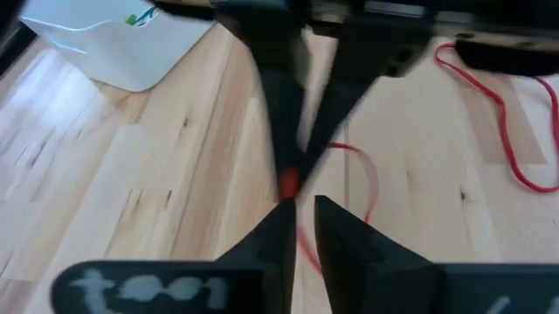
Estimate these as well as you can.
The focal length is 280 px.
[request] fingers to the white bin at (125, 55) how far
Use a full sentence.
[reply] Distance from the claw tips to the white bin at (125, 55) is estimated at 26 centimetres.
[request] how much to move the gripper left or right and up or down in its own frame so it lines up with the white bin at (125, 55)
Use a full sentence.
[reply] To line the gripper up with the white bin at (125, 55) in its own frame, it should move 16 centimetres to the left and 6 centimetres up.
